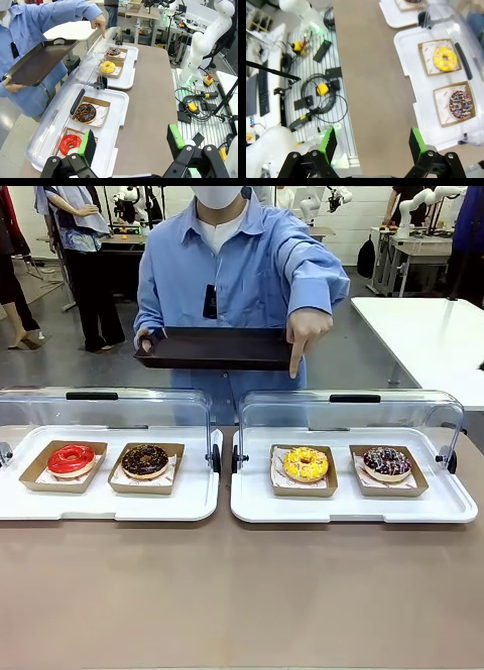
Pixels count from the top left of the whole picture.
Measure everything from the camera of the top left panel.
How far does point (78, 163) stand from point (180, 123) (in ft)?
2.511

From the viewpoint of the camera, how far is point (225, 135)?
651mm

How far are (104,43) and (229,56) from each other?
12.894ft

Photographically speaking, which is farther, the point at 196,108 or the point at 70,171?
the point at 196,108

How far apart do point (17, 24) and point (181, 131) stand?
98.3cm

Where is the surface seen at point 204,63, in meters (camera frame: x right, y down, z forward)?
(1.467, -0.465, 1.940)

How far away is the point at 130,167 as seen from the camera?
1.403 ft

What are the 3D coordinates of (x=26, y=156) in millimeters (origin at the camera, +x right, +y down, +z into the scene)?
(-276, 196, 300)

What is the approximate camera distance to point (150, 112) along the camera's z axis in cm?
60.4

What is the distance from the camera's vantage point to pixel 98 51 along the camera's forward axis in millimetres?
607

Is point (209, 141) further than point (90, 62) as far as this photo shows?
Yes

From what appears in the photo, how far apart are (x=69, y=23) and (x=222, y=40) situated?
102.69 inches

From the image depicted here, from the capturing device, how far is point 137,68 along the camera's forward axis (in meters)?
0.830

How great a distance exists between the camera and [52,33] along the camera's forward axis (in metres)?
1.251

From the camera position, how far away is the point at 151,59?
91.5cm

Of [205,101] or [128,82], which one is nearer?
[128,82]

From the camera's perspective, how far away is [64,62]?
1.689 meters
